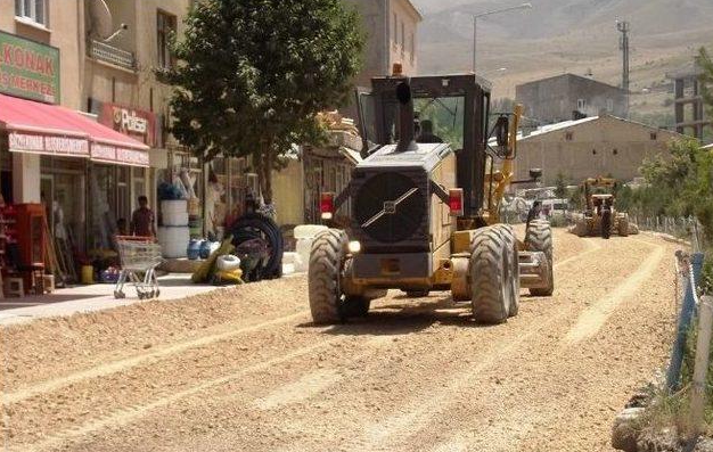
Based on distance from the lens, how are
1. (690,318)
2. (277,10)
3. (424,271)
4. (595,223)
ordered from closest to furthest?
(690,318), (424,271), (277,10), (595,223)

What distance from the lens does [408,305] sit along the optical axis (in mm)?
19200

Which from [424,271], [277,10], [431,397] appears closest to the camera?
[431,397]

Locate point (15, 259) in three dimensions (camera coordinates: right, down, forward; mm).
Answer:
(-5578, 540, 20900)

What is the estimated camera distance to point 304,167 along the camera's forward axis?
136 feet

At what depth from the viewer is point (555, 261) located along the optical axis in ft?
111

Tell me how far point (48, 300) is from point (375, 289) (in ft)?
20.7

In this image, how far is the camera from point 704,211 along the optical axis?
16399 millimetres

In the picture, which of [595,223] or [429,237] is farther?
[595,223]

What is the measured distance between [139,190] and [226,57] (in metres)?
3.85

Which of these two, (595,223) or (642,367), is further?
(595,223)

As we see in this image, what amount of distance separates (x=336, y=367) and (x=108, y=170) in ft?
51.0

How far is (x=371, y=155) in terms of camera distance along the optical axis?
53.7ft

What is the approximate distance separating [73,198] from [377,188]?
38.1ft

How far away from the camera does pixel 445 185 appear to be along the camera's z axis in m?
16.6

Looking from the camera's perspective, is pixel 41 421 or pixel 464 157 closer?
pixel 41 421

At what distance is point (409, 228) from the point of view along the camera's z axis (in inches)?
605

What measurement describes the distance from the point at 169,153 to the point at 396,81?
43.3ft

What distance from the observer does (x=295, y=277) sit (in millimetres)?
25485

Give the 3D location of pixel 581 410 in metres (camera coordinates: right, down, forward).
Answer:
(1.74, 1.43, 9.89)

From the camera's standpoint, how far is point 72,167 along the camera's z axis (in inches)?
990

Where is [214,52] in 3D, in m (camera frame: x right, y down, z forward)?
(-2.97, -3.63, 26.81)

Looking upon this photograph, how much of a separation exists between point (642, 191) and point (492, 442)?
5946 cm
